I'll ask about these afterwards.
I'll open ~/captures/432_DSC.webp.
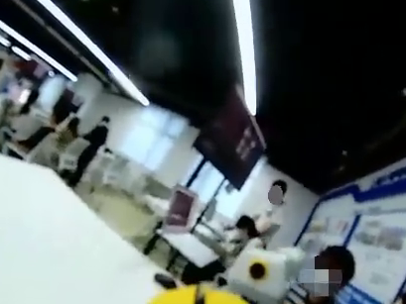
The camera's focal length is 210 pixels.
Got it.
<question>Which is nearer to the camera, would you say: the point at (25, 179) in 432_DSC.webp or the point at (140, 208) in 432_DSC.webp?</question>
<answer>point at (25, 179) in 432_DSC.webp</answer>
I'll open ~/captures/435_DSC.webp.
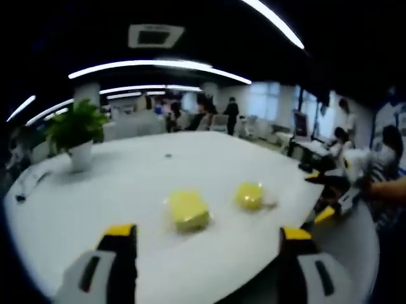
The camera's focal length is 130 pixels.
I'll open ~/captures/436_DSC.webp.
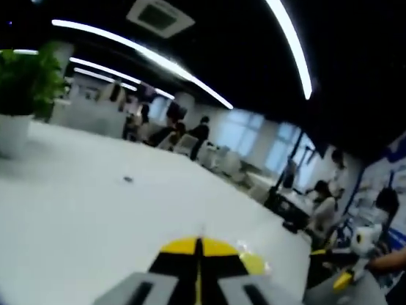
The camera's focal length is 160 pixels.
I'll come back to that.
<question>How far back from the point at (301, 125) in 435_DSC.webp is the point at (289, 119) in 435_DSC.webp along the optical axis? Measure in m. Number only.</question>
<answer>2.81</answer>
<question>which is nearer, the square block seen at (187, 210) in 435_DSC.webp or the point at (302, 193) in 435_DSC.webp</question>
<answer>square block seen at (187, 210) in 435_DSC.webp</answer>
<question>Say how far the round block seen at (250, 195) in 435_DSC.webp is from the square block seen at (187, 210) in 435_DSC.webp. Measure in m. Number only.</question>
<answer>0.16</answer>
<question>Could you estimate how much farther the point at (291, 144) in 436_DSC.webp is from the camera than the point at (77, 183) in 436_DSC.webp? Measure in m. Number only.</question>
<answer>3.64</answer>
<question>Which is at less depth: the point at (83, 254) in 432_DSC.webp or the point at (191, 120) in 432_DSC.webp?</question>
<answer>point at (83, 254) in 432_DSC.webp</answer>
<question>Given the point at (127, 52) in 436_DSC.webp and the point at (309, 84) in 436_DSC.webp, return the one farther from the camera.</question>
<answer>point at (127, 52) in 436_DSC.webp</answer>
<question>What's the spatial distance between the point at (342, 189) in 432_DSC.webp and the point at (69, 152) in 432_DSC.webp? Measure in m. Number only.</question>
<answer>4.37</answer>
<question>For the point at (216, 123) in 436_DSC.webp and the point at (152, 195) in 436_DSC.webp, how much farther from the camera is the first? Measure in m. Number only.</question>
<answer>5.12</answer>
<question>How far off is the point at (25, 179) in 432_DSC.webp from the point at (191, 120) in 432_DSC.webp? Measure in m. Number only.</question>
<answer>4.46</answer>
